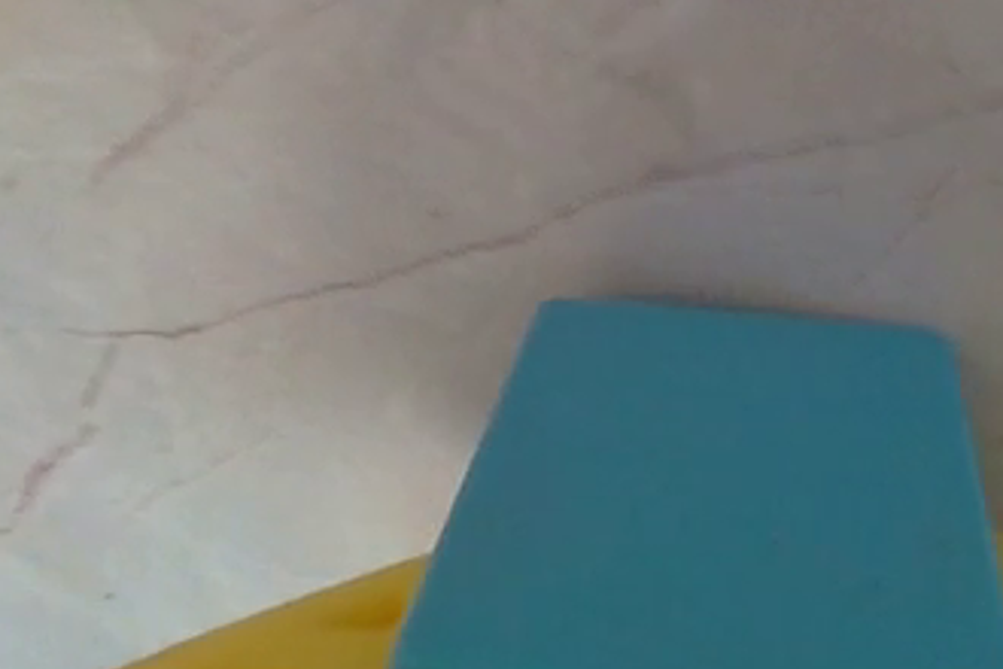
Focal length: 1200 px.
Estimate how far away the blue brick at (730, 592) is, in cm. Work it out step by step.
Physical size ≈ 3.3 cm
Edge pixels: (420, 592), (1001, 592)
Size in pixels = 1001 - 420 = 581 px
Depth = focal length * physical size / size in pixels = 1200 * 3.3 / 581 = 6.8 cm
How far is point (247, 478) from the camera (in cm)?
11.6
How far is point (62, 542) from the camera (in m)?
0.127
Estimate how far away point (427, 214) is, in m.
0.100
